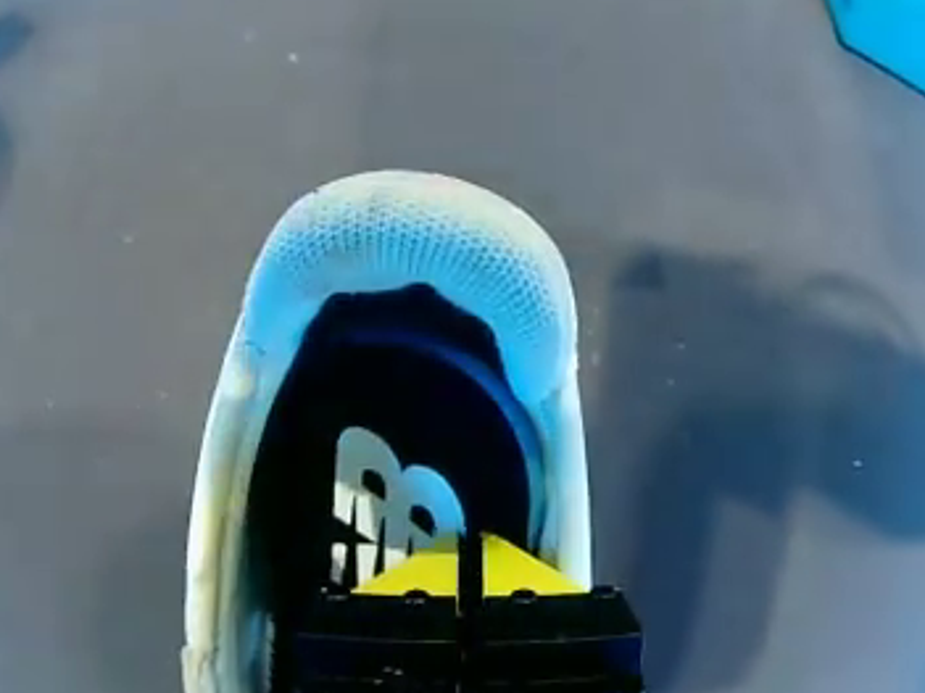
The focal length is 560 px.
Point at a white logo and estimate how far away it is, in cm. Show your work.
Pixel: (415, 507)
Edges: (333, 505), (462, 510)
Apparent span = sqrt((462 - 333)^2 + (510 - 505)^2) = 129 px
True span ≈ 2.6 cm
Distance = focal length * true span / apparent span = 560 * 2.6 / 129 = 11.3 cm
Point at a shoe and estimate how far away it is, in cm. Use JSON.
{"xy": [309, 475], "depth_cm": 10.2}
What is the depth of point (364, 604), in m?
0.076
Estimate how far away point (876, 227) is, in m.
0.234
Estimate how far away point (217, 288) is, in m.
0.170
